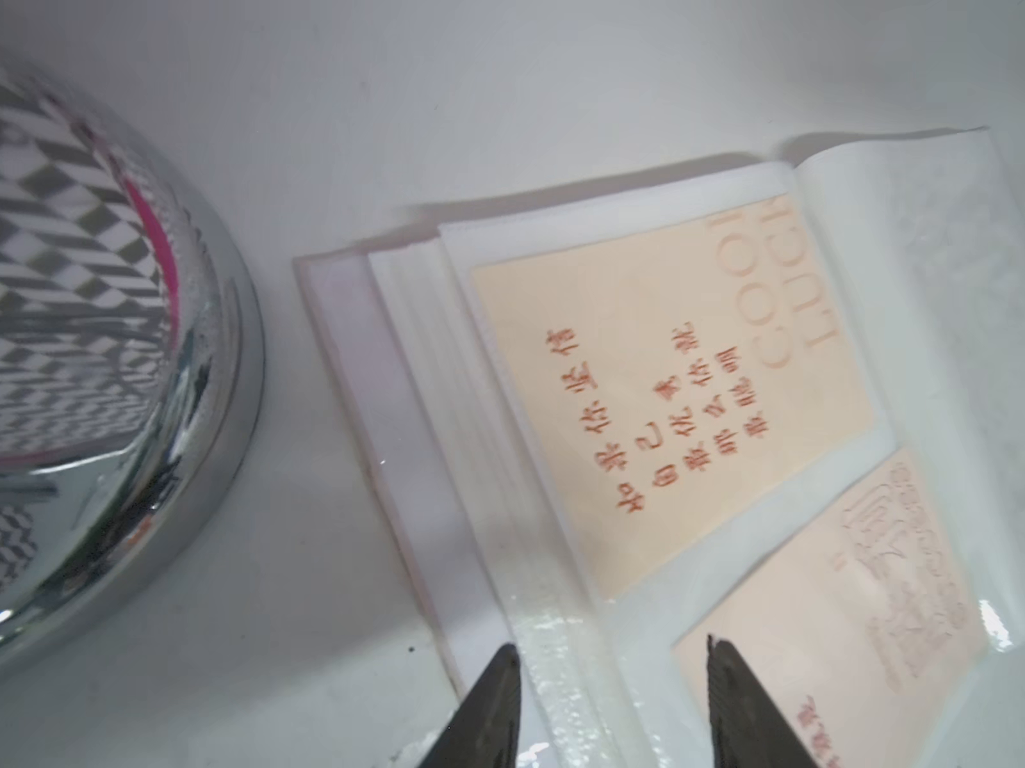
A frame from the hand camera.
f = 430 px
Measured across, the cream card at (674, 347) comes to 118 mm.
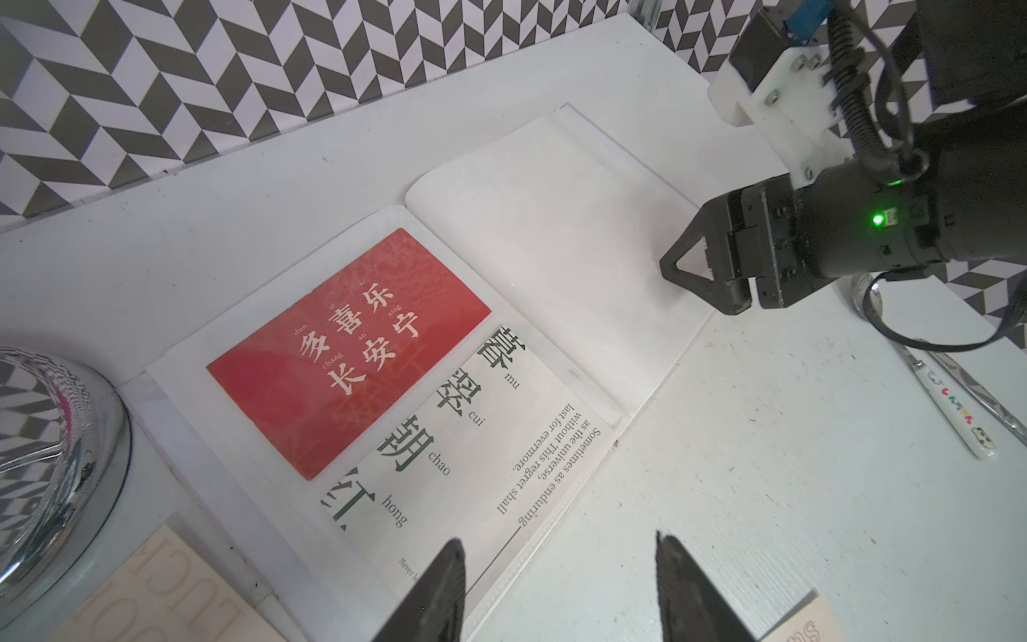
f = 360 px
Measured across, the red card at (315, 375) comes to 101 mm.
